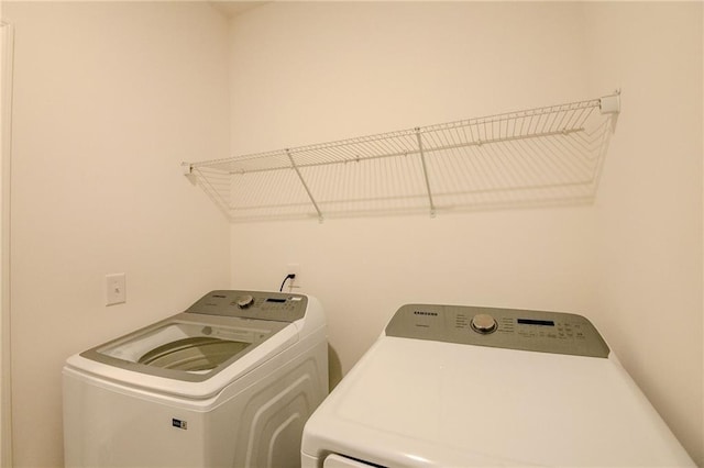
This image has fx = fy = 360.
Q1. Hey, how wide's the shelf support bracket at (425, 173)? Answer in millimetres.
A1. about 17 millimetres

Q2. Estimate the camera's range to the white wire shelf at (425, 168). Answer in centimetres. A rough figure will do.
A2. about 138 centimetres

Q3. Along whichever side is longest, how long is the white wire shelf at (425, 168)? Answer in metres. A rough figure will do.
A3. about 1.58 metres

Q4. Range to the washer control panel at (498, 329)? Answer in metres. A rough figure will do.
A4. about 1.13 metres

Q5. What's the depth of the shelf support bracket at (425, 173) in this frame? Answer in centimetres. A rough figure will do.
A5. about 138 centimetres

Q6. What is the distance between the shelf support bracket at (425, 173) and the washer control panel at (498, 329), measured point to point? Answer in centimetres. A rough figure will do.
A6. about 61 centimetres

